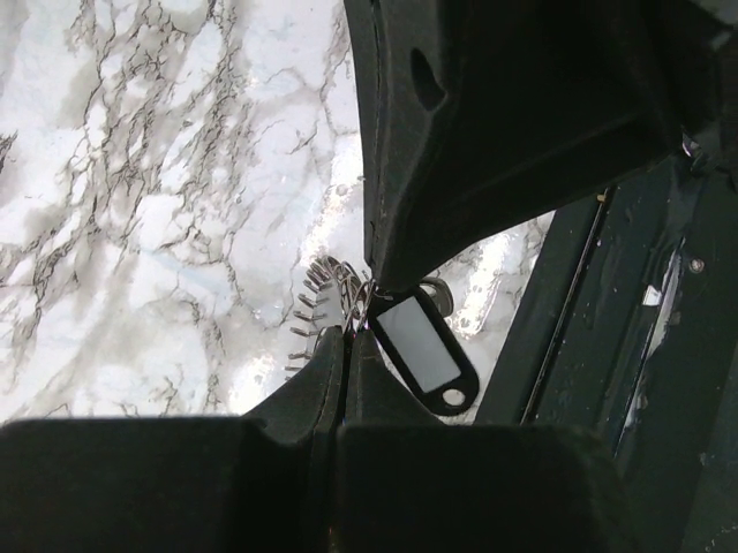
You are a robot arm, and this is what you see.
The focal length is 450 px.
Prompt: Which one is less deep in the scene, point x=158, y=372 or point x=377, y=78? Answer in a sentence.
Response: Point x=377, y=78 is closer to the camera.

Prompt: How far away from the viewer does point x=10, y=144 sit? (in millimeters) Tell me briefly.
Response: Depth: 314 mm.

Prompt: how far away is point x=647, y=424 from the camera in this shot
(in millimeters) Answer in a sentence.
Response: It's 316 mm away.

